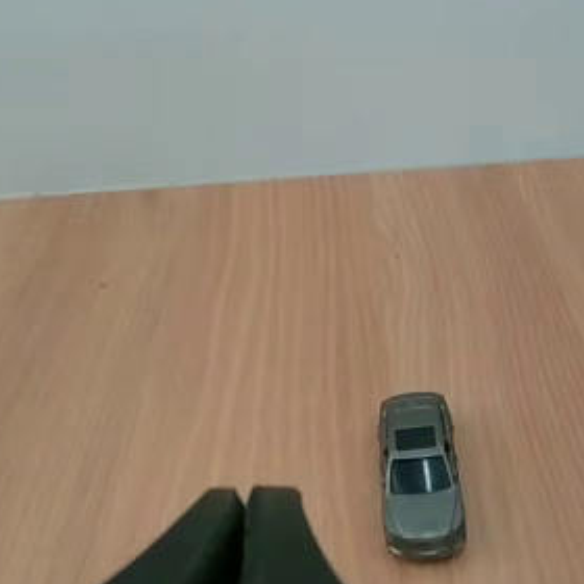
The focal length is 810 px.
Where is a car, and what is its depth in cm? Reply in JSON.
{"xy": [422, 474], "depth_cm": 26.8}
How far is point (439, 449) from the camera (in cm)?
27.3
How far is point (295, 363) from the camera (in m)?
0.346
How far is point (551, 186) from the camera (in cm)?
45.9
